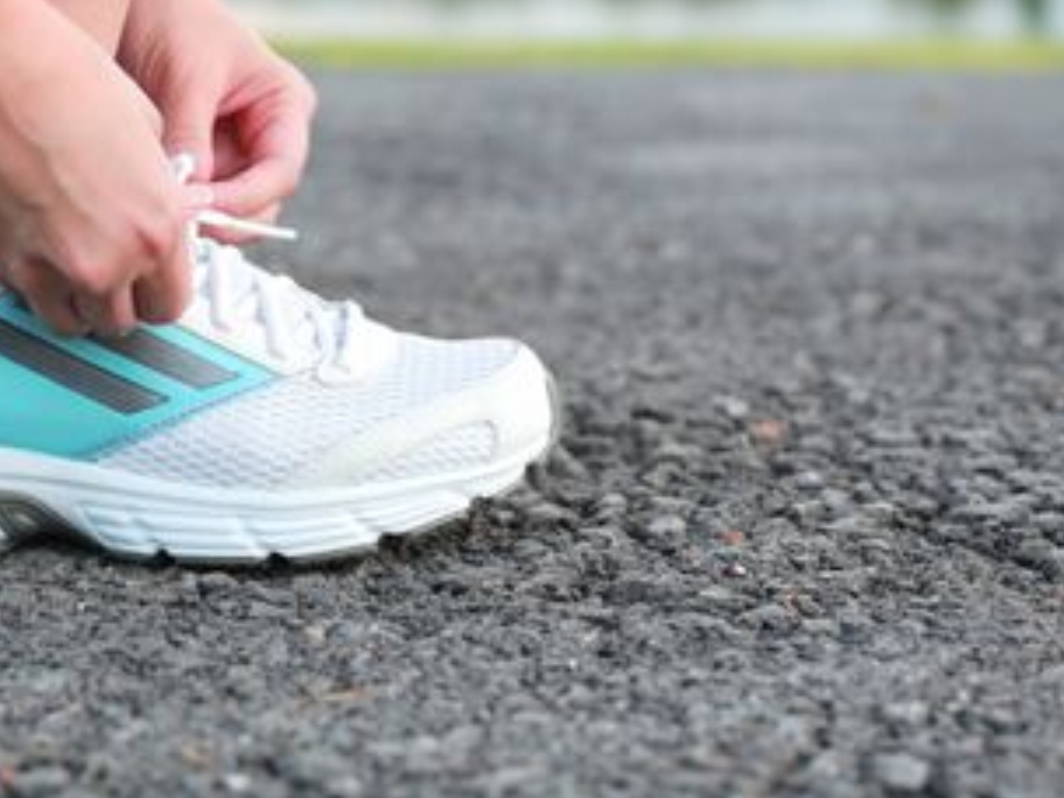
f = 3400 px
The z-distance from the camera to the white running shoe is 106.6 cm.
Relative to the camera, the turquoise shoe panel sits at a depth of 106.3 cm.
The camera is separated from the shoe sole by 107.8 cm.
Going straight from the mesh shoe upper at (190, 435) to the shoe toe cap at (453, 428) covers 8.5 cm.
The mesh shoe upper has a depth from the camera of 106.9 cm.
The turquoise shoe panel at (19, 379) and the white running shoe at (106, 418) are 3.0 cm apart.
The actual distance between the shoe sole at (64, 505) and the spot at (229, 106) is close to 15.8 cm.
